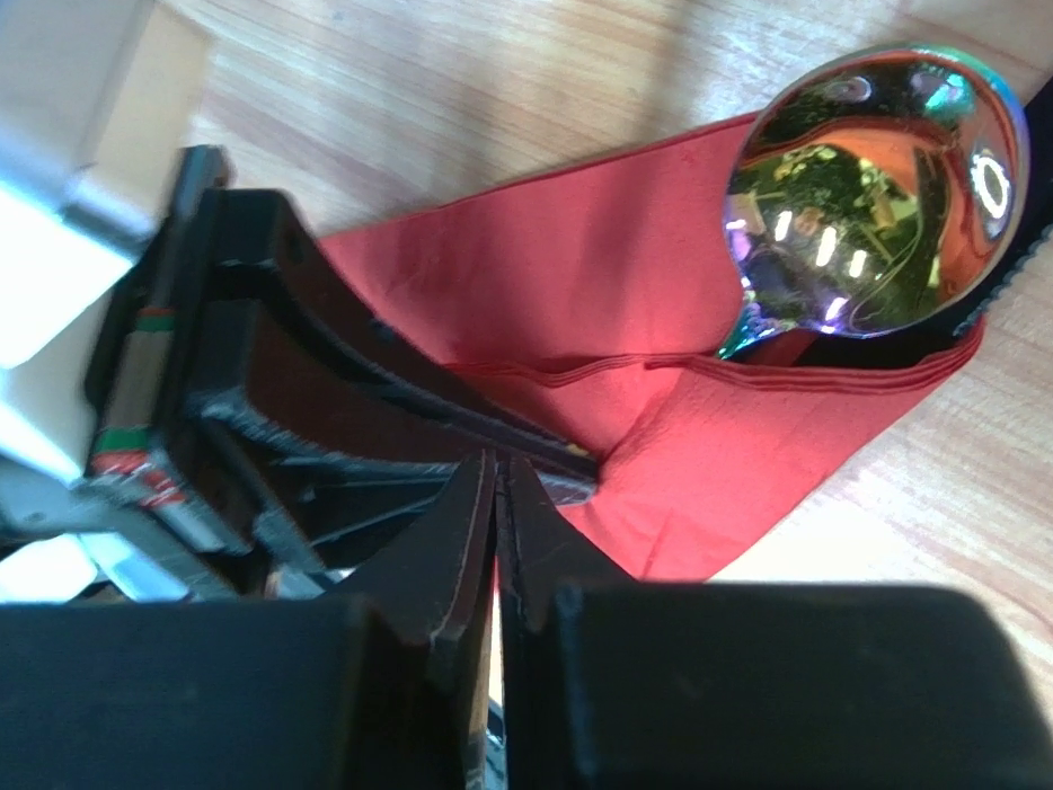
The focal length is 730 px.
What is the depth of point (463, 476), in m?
0.127
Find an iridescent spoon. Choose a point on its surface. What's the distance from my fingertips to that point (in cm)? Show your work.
Where the fingertips would meet: at (493, 465), depth: about 14.9 cm
Iridescent spoon: at (878, 179), depth: about 11.4 cm
Ahead = object depth - fingertip depth = 11.4 - 14.9 = -3.5 cm
Right of the fingertips: about 6.1 cm
Down from the fingertips: about -4.9 cm
Distance = sqrt(ahead^2 + right^2 + down^2) = sqrt((-3.5)^2 + 6.1^2 + (-4.9)^2) = 8.6 cm
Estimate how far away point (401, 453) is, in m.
0.162
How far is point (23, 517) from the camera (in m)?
0.149
